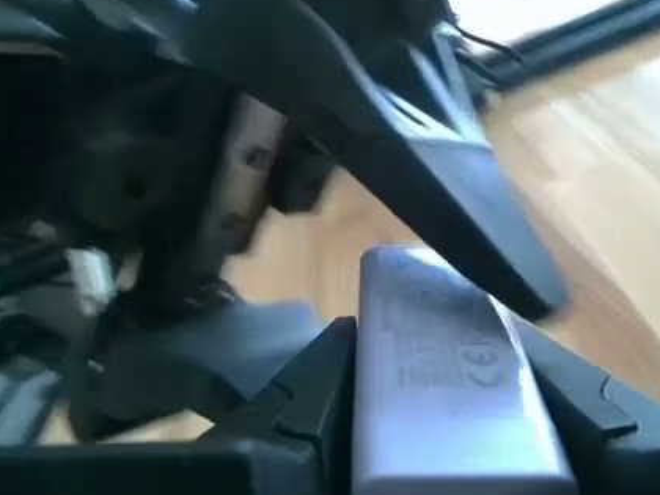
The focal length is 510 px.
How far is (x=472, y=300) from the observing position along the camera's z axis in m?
0.09

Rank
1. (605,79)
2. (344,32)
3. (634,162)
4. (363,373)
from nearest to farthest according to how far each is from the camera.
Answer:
(363,373)
(344,32)
(634,162)
(605,79)

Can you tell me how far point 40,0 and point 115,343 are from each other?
81 millimetres

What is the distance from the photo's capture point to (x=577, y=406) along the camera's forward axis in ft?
0.21

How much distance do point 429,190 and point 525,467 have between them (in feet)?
0.14

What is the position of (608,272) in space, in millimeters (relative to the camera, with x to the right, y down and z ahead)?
(162, 15, 280)

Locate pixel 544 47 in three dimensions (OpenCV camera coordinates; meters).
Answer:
(0.223, -0.208, 0.507)

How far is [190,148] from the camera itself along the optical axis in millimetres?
126

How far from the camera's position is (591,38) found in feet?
1.58

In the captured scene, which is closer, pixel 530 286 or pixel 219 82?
pixel 530 286

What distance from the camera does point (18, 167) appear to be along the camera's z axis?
11.8 centimetres

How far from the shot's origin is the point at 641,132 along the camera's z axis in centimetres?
36.2

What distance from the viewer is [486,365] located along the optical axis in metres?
0.07

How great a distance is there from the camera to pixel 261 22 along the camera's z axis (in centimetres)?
9.0

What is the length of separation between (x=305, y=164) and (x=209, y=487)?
0.11m

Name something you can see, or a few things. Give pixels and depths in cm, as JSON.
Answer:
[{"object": "pale white-grey block", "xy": [448, 357], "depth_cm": 7.6}]

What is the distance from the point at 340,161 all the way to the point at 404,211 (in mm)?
15

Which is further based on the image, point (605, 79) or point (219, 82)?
point (605, 79)
